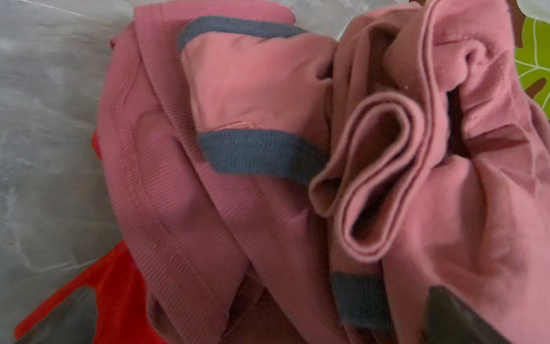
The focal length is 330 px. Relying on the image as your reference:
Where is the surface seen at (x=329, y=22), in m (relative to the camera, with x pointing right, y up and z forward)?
(0.084, 0.218, 0.493)

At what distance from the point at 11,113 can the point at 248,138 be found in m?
0.22

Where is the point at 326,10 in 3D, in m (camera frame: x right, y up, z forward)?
(0.082, 0.243, 0.506)

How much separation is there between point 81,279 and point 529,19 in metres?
0.68

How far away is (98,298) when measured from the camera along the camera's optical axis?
0.631 feet

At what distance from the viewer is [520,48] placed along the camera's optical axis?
0.55 m

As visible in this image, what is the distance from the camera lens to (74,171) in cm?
25.3

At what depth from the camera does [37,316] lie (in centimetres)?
20.7

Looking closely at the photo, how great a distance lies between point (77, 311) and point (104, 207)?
18.0 centimetres

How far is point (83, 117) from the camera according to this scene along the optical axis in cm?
27.3

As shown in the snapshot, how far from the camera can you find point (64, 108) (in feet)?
0.88

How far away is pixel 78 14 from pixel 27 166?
0.17 metres

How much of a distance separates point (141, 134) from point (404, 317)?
14.2 cm

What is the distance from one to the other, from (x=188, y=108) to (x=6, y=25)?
0.25 meters

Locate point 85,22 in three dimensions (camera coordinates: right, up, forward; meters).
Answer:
(-0.194, 0.143, 0.312)

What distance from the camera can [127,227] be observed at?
6.55 inches

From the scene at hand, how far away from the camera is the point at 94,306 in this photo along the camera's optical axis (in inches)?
3.88

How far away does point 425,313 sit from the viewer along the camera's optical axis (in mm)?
101
